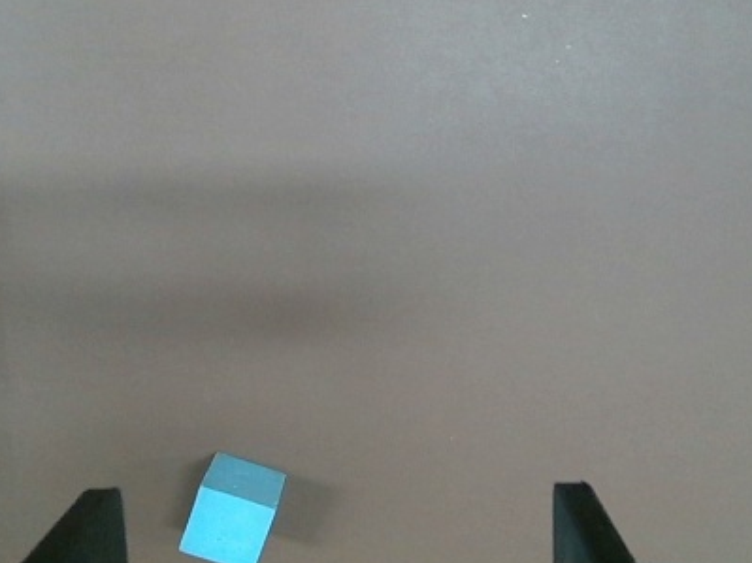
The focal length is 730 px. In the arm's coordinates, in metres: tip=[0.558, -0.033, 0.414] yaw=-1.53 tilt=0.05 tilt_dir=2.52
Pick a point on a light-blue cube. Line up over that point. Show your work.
Light-blue cube: pixel (240, 494)
Spot straight below the gripper: (387, 219)
Error right in the image ~ -0.117 m
Error up in the image ~ -0.207 m
Image right, in the arm's axes = (cos(yaw), sin(yaw)) = (cos(-1.53), sin(-1.53)) = (0.041, -0.999)
Image up, in the arm's axes = (-sin(yaw), cos(yaw)) = (0.999, 0.041)
Move = error right * image right + error up * image up = -0.117 * (0.041, -0.999) + (-0.207) * (0.999, 0.041) = (-0.212, 0.108) m
Goal = tip + move = (0.558, -0.033) + (-0.212, 0.108) = (0.346, 0.075) m
Distance to move = sqrt((-0.212)**2 + 0.108**2) = 0.238 m
Lined up before the move (within 0.02 m)? 0.238 >= 0.02, so no
